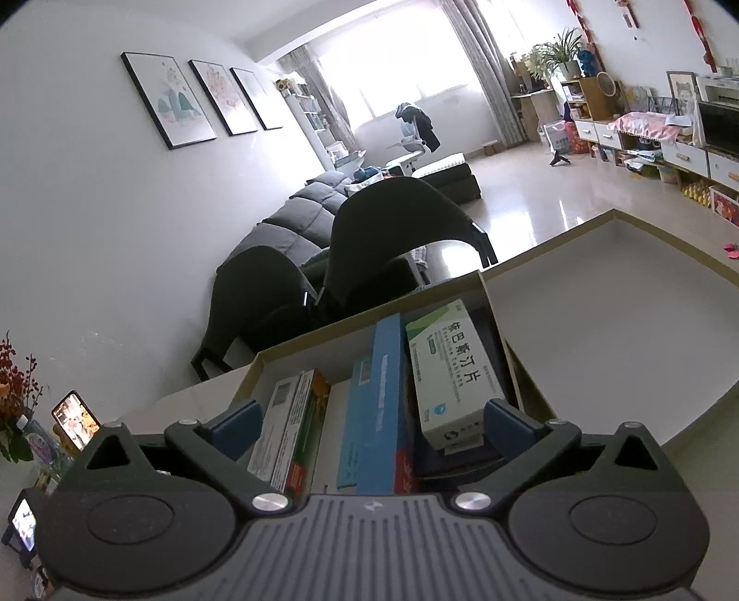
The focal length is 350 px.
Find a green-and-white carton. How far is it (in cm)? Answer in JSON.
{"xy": [455, 372], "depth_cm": 21.0}
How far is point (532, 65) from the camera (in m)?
2.536
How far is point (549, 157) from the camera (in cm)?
292.5
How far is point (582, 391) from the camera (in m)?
0.229
